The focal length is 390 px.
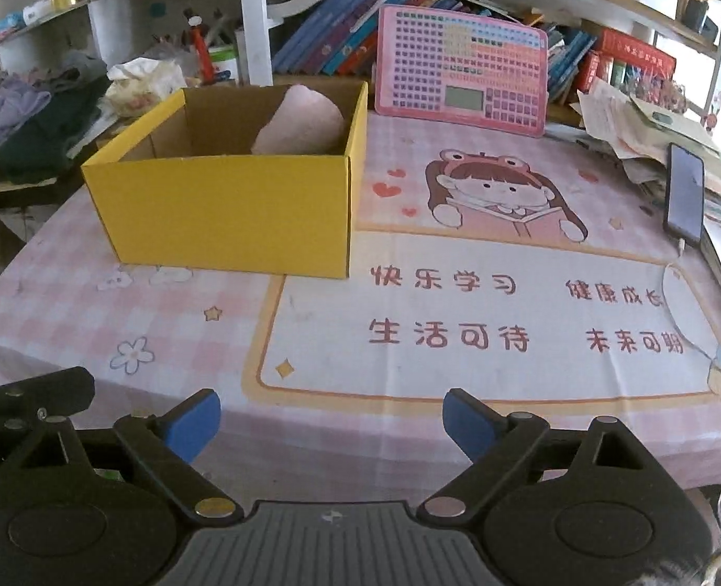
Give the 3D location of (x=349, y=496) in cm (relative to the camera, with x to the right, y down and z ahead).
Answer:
(-0.6, 16.3, 28.4)

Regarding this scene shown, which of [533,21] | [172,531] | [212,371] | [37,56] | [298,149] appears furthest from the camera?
[37,56]

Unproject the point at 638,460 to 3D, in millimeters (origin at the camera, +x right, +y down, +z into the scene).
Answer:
(63, 36, 65)

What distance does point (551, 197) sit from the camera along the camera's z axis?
0.478 m

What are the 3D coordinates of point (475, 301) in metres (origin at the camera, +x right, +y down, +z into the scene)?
(0.102, 0.007, 0.336)

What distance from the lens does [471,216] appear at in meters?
0.429

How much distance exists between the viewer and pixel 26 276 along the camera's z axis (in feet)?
1.099

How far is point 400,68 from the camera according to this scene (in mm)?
607

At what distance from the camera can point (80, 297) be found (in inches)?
12.49

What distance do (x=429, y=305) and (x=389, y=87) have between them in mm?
471

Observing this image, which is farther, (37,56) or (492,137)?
(37,56)

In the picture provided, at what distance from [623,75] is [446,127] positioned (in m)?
0.503

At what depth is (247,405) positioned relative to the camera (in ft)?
0.840

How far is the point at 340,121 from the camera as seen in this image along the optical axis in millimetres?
396

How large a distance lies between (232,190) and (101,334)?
17.3cm

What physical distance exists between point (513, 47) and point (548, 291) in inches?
19.89

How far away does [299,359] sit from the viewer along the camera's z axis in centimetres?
28.6

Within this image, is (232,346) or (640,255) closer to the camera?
(232,346)

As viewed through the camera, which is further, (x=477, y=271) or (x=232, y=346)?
(x=477, y=271)

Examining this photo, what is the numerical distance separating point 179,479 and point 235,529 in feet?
0.058

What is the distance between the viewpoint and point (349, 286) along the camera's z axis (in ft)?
1.120

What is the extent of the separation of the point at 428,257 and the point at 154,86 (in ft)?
1.630

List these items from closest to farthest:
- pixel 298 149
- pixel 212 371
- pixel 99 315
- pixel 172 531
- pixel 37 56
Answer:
pixel 172 531 < pixel 212 371 < pixel 99 315 < pixel 298 149 < pixel 37 56
